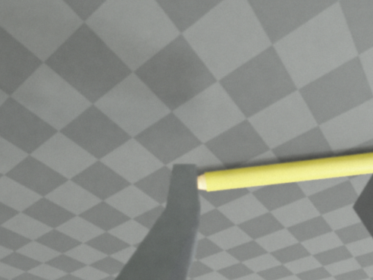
[request] Estimate how far from the lens the surface at x=36, y=34 is.
a. 30.8 centimeters b. 18.7 centimeters c. 11.3 centimeters
[reply] c. 11.3 centimeters
[request] From this vantage point, how far off is the marker near x=310, y=169?
a. 26.6 centimeters b. 16.0 centimeters
[reply] b. 16.0 centimeters
[request] Estimate the distance between the camera and the surface at x=7, y=124.
a. 14.4 centimeters b. 9.1 centimeters c. 5.7 centimeters
[reply] a. 14.4 centimeters
[request] So is the surface at x=13, y=182 further from the camera than 30 centimeters, would you say?
a. Yes b. No
[reply] b. No
